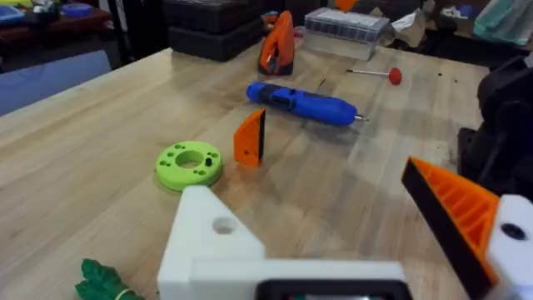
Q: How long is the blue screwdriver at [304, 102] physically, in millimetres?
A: 219 mm
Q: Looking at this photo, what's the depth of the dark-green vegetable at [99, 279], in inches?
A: 10.5 in
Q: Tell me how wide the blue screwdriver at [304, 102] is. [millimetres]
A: 46 mm
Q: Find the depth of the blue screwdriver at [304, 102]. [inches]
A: 20.7 in
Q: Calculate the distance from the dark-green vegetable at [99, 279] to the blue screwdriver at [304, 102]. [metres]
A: 0.392 m
